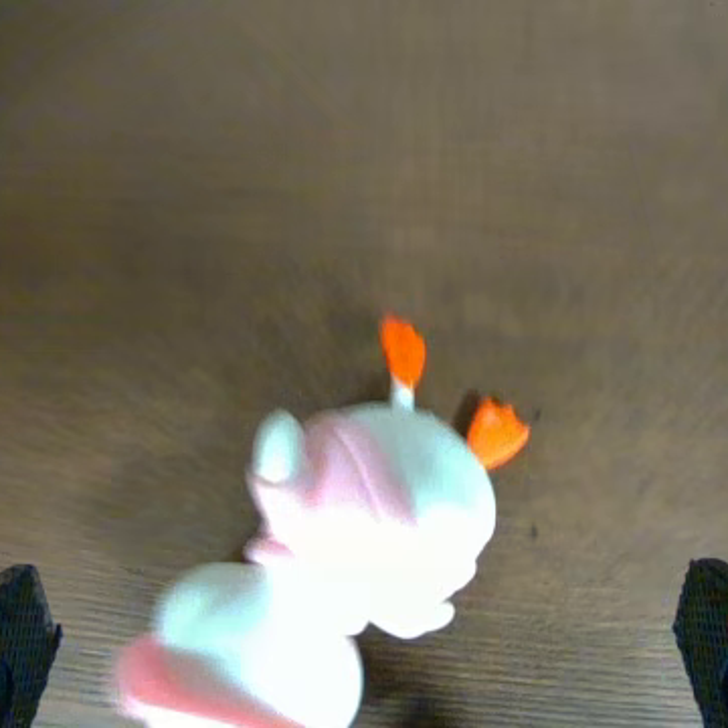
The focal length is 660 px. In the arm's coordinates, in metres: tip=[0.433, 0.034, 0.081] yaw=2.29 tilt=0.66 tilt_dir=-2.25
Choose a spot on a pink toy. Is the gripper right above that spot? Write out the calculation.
Pink toy: at (367, 476)
Where the gripper would land: (399, 560)
Offset right in the image ≈ -0.007 m
Offset up in the image ≈ 0.018 m
Image right, in the arm's axes = (cos(yaw), sin(yaw)) = (cos(2.29), sin(2.29)) = (-0.659, 0.752)
Image up, in the arm's axes = (-sin(yaw), cos(yaw)) = (-0.752, -0.659)
Move = offset right × image right + offset up × image up = -0.007 × (-0.659, 0.752) + 0.018 × (-0.752, -0.659) = (-0.009, -0.017) m
Goal = tip + move = (0.433, 0.034) + (-0.009, -0.017) = (0.424, 0.017) m
Length of the move = √((-0.009)² + (-0.017)²) = 0.019 m
Lined up (within 0.02 m)? 0.019 < 0.02, so yes
